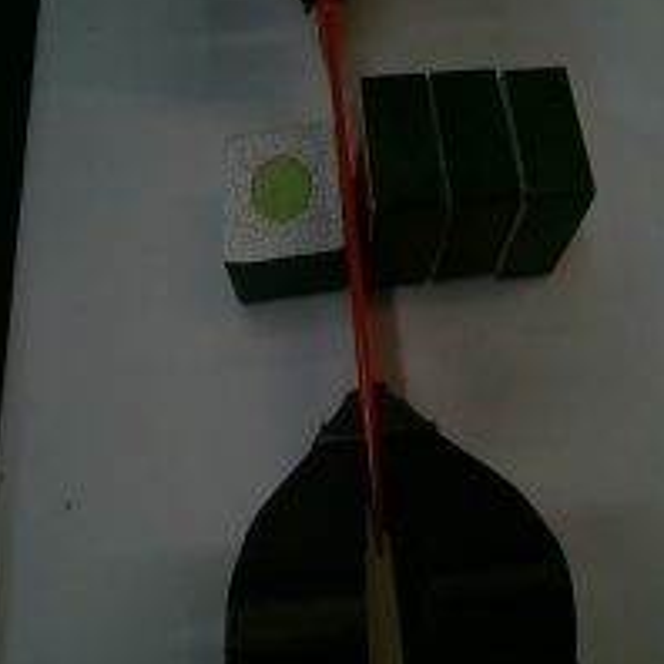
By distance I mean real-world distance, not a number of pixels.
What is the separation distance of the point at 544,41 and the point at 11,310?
0.658 feet

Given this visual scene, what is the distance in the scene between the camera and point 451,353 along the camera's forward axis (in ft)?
0.525

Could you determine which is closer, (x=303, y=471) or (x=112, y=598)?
(x=303, y=471)

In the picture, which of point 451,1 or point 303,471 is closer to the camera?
point 303,471

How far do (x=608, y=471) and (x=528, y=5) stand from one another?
0.137 meters

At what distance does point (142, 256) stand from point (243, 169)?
0.044 metres

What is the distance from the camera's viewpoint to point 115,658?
13.7cm

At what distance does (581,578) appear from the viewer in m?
0.140

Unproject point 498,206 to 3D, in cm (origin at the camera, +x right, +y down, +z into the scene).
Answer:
(4.4, -2.5, 13.7)

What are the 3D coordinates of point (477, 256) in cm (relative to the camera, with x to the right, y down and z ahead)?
(4.4, -1.7, 15.4)

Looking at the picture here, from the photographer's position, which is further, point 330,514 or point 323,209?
point 323,209

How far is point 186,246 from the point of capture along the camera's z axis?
0.172m

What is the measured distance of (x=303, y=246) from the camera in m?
0.146

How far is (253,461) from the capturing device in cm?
15.1

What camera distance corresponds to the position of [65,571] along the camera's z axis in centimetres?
14.4

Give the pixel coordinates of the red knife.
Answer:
(353,239)

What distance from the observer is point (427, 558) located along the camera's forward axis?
7.8 centimetres

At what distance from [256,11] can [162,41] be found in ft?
0.118
